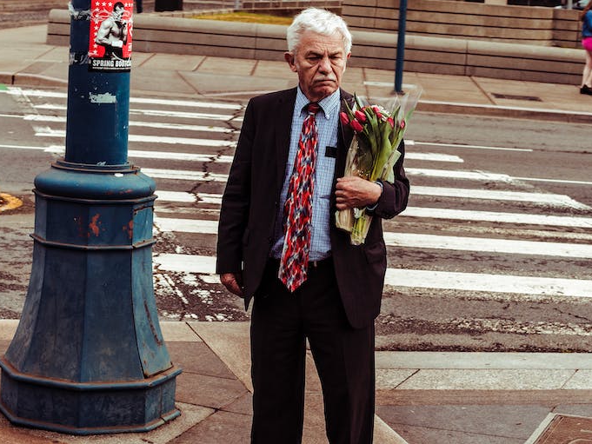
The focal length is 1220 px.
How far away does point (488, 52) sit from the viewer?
2515 cm

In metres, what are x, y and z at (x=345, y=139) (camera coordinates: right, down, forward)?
(0.18, -0.30, 4.41)

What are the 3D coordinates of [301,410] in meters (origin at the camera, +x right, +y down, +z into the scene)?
(0.02, 0.72, 4.71)

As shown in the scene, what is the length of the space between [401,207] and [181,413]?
1.66m

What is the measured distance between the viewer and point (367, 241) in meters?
4.47

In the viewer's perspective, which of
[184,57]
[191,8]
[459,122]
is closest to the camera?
[459,122]

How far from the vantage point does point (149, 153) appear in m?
14.2

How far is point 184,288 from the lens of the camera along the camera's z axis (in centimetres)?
848

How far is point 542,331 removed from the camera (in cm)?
796

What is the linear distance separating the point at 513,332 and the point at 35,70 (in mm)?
14940

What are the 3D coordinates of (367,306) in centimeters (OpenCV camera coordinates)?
(26, 31, 446)

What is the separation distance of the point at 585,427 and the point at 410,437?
894mm

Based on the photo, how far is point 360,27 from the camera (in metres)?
27.3

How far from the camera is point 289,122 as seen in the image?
14.6ft

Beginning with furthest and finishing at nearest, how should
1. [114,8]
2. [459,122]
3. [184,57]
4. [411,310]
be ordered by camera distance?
[184,57]
[459,122]
[411,310]
[114,8]

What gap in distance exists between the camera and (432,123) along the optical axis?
18950 millimetres

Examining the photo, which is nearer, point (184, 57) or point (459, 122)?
point (459, 122)

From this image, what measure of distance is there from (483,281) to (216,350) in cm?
321

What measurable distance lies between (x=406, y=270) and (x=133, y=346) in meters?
4.36

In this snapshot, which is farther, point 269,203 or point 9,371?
point 9,371

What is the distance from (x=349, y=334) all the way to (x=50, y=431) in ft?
5.03

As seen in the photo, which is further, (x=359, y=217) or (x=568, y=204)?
(x=568, y=204)

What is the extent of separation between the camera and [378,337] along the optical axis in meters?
7.68
